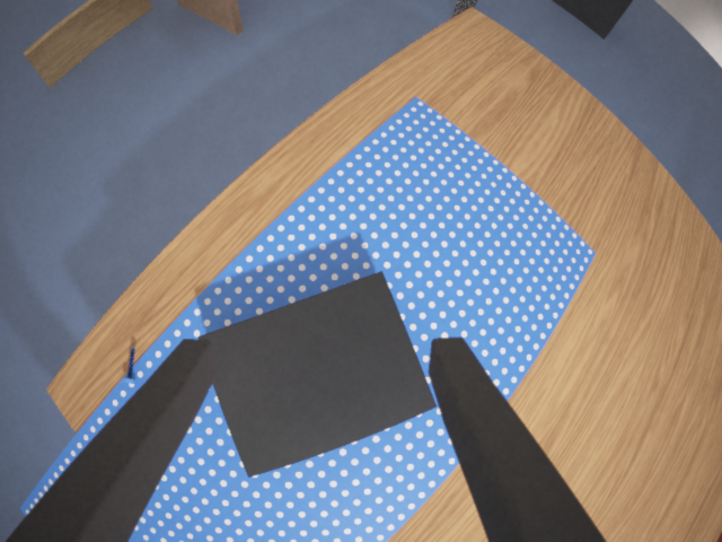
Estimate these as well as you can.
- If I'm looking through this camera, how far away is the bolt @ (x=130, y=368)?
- 268 millimetres.
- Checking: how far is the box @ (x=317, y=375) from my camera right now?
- 253 millimetres.
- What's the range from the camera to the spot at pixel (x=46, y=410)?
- 832 millimetres.
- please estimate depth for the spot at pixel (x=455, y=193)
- 353 millimetres.
